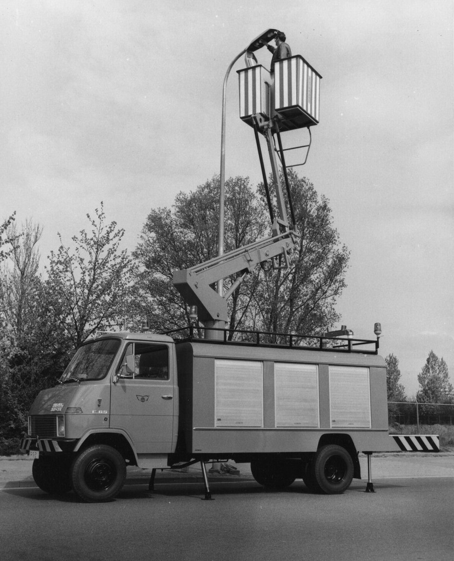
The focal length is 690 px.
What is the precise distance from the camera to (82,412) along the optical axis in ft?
33.1

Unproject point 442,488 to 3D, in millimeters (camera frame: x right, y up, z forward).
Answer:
(4246, -4100, 13570)

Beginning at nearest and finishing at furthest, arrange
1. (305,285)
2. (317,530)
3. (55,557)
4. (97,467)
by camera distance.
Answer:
(55,557) < (317,530) < (97,467) < (305,285)

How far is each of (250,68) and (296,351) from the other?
21.4ft

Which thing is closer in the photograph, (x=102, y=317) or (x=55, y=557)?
(x=55, y=557)

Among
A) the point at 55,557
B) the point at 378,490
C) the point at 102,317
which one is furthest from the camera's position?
the point at 102,317

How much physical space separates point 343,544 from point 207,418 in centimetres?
418

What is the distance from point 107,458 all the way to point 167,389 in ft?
4.78

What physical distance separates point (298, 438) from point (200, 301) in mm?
2973

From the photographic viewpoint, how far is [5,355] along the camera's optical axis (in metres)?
18.7

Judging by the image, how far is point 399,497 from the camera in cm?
1179

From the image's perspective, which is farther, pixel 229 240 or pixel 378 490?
pixel 229 240

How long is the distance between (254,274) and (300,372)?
1438 cm

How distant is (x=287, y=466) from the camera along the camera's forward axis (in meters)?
12.6

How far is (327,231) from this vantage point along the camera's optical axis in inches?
1083

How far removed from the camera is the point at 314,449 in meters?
12.0

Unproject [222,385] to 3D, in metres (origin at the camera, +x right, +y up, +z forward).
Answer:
(-0.08, -1.73, 11.27)

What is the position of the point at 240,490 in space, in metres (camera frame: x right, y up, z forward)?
(0.25, -3.85, 12.59)

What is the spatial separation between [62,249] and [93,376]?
10.7m

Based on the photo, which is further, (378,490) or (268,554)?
(378,490)

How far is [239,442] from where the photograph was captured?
444 inches

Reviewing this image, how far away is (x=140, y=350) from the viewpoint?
11.0 m

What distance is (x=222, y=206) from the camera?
17.2m
